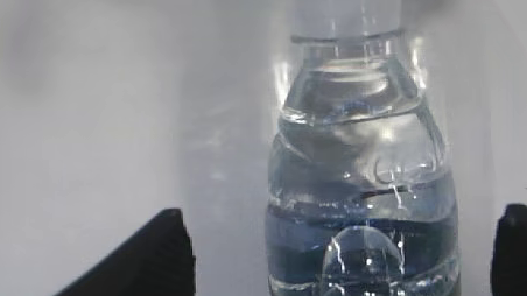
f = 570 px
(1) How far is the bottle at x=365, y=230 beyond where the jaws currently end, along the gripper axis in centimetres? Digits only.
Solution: 2.7
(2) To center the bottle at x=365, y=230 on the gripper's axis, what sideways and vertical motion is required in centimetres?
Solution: 0.8 to the right and 2.2 down
